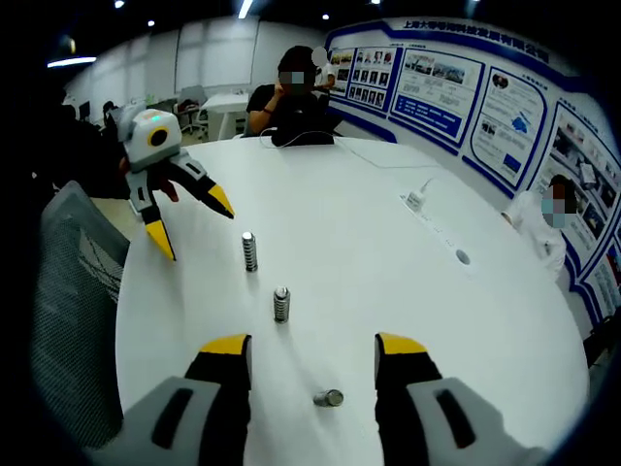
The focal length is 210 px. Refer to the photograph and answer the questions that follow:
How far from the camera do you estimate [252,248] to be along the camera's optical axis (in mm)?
229

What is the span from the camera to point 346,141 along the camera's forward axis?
76.4 centimetres

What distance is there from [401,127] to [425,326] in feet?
8.860

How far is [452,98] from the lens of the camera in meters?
1.373

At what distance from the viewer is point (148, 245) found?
0.816 feet

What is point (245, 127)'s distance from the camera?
3.763 feet

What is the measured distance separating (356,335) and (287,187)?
0.315 m

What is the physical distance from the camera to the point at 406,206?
1.449 feet

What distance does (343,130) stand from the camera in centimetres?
325.5

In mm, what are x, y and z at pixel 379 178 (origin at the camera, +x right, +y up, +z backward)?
(183, 173, -532)

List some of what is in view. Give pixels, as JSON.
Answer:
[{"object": "seated person", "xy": [292, 92]}]

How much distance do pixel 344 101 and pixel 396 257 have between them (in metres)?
3.724

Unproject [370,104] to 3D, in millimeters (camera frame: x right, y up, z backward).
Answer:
(852, 2065, -2537)

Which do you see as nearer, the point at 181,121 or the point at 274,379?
the point at 274,379

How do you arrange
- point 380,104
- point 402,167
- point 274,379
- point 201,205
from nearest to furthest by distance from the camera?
point 274,379, point 201,205, point 402,167, point 380,104

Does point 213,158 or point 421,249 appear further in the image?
point 213,158

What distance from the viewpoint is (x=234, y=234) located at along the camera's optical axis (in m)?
0.297

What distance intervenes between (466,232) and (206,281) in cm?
56.1
